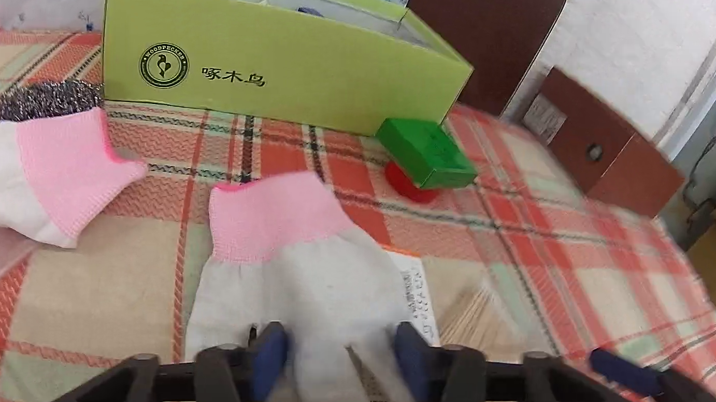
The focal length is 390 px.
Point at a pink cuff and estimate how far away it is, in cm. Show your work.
Position in the image: (272, 220)
Edge pixels: (211, 228), (340, 206)
Size in pixels = √((340 − 211)² + (228 − 206)²) = 131 px
True size ≈ 6.7 cm
Distance = focal length × true size ÷ size in pixels = 390 × 6.7 ÷ 131 = 19.9 cm
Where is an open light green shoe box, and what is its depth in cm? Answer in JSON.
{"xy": [273, 64], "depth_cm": 24.8}
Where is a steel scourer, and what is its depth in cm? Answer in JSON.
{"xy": [47, 103], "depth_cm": 16.3}
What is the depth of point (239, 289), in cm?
16.2
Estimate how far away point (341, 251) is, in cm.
17.2
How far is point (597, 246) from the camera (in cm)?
36.8
